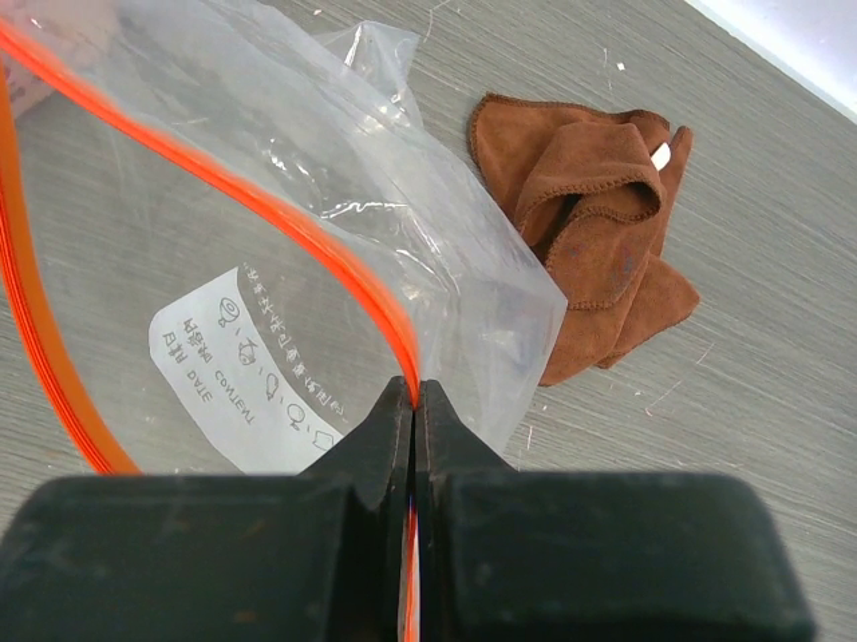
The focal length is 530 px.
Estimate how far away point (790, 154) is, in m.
0.52
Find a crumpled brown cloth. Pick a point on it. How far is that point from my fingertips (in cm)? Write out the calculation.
Where the fingertips would meet: at (413, 390), depth ~ 14.9 cm
Crumpled brown cloth: at (589, 254), depth ~ 35.7 cm
Forward = object depth - fingertip depth = 35.7 - 14.9 = 20.8 cm
Right of the fingertips ~ 11.7 cm
Down from the fingertips ~ -6.7 cm
Total distance = sqrt(forward**2 + right**2 + down**2) = sqrt(20.8**2 + 11.7**2 + (-6.7)**2) = 24.8 cm
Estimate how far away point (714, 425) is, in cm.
44.0
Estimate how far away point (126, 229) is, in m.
0.31
